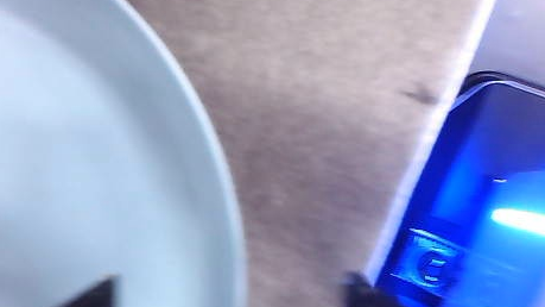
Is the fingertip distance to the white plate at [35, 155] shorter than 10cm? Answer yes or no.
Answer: yes
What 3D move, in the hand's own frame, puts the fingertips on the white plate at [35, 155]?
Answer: left: 6.1cm; up: 2.1cm; forward: 4.6cm
